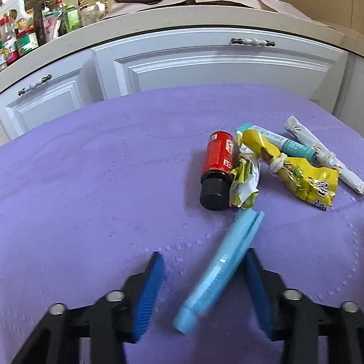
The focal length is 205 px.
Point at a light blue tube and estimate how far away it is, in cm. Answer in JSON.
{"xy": [217, 273], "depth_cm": 10.2}
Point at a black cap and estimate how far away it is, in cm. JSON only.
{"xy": [215, 194], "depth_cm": 13.3}
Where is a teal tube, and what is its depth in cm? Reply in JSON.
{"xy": [286, 146], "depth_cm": 17.7}
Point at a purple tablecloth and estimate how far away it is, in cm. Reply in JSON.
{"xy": [66, 189], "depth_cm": 16.4}
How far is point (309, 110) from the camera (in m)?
0.256
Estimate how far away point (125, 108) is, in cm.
26.0
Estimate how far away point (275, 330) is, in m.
0.061
